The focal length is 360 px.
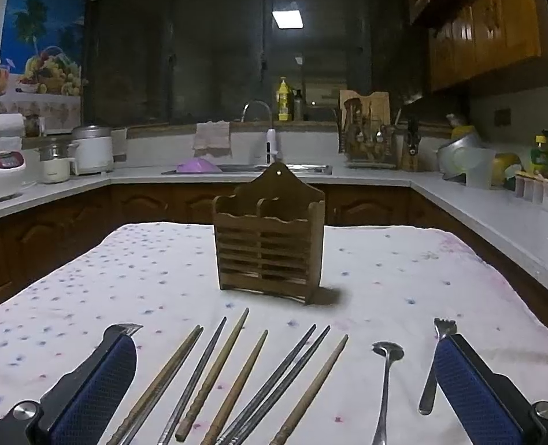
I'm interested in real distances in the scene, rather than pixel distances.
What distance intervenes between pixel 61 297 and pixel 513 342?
24.44 inches

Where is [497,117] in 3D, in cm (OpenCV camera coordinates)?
(116.4, -56.3, 154.5)

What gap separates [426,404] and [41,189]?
1609mm

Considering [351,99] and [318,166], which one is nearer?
[351,99]

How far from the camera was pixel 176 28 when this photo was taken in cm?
213.7

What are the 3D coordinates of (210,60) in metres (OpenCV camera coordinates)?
(-0.420, -1.066, 2.152)

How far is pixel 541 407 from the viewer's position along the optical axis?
0.058m

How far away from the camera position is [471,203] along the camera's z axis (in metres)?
0.904

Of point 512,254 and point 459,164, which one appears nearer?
point 512,254

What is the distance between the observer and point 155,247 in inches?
28.08

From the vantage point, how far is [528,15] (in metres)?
0.741

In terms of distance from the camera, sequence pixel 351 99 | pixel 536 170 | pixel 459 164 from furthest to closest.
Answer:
pixel 351 99 > pixel 459 164 > pixel 536 170

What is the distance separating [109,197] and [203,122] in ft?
2.416

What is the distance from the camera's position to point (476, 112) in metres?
1.807

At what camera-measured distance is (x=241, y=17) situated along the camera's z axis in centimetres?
206.3

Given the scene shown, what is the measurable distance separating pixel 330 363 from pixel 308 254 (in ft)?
0.531

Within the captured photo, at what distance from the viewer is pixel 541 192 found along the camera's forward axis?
2.900 feet

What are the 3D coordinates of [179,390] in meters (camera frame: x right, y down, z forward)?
(-0.089, 0.156, 0.298)

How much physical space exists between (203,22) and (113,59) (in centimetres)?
72.3

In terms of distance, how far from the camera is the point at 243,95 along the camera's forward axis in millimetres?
2153

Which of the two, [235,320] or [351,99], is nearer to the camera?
[235,320]

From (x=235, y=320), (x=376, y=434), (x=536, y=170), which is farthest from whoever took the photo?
(x=536, y=170)

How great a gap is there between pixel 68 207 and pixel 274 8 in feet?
5.647
